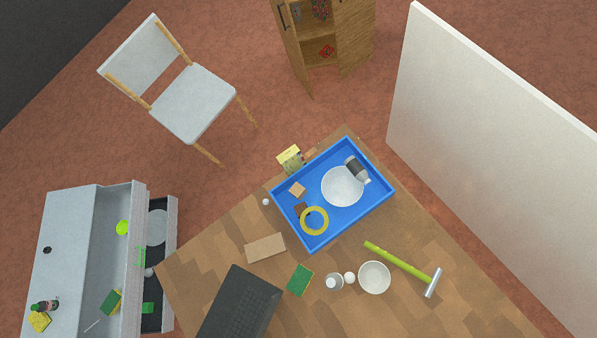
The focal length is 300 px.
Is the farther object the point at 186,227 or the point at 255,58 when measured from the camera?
the point at 255,58

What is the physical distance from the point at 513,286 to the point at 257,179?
5.251ft

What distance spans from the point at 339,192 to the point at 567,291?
1.058 meters

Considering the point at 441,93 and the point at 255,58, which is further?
the point at 255,58

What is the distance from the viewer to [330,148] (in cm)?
125.1

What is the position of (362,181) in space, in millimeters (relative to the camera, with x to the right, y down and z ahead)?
(251, 48, 1186)

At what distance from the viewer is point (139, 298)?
1.607 metres

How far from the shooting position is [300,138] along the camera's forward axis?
213.5cm

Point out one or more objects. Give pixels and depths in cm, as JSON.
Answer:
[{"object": "bottle", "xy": [357, 170], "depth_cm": 118.5}, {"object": "block", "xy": [298, 191], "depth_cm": 124.1}, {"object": "box", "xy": [265, 248], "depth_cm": 120.5}]

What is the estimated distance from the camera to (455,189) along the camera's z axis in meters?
1.564

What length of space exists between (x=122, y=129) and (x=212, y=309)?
1.889 metres

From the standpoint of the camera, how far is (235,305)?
1.185 meters

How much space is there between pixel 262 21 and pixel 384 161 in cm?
158.2

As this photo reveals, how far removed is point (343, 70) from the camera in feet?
7.065

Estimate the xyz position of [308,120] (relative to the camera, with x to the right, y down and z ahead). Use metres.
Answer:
(0.068, -0.344, 2.168)

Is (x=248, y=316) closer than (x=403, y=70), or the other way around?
(x=248, y=316)

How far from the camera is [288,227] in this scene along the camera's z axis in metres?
1.257

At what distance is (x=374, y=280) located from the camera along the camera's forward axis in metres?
1.125
